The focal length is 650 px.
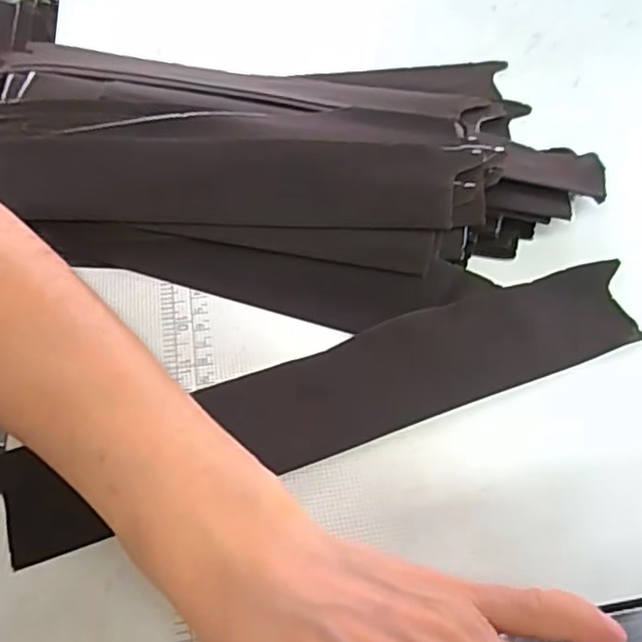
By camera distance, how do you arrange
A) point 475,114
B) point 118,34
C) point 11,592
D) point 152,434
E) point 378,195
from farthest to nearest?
point 118,34 → point 475,114 → point 378,195 → point 11,592 → point 152,434

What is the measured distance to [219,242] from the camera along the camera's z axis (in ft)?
1.075

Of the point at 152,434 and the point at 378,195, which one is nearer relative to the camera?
the point at 152,434

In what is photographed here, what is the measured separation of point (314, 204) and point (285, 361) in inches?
3.26

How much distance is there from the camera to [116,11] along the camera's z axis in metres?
0.539

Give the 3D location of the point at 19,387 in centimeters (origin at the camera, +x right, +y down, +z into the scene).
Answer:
(-10.0, 2.2, 21.5)

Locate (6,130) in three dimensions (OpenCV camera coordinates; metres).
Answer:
(-0.178, -0.107, 0.362)

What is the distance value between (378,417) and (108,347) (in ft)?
0.381

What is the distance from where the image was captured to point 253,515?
0.675 ft

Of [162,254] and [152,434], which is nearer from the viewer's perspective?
[152,434]

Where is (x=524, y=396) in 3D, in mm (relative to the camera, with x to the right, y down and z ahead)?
(90, 33, 290)

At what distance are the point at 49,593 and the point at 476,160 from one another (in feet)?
0.894

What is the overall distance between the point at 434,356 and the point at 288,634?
14.6 cm

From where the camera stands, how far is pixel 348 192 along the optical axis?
1.066 feet

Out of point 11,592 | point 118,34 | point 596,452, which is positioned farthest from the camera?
point 118,34

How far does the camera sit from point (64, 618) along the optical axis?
23.3 centimetres

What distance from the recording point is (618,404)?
0.290 metres

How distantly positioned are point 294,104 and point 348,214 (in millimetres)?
95

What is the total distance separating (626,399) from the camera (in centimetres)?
29.2

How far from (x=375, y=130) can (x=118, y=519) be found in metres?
0.235

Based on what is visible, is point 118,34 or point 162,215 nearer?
point 162,215

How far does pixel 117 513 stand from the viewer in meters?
0.209

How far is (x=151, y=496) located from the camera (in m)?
0.204
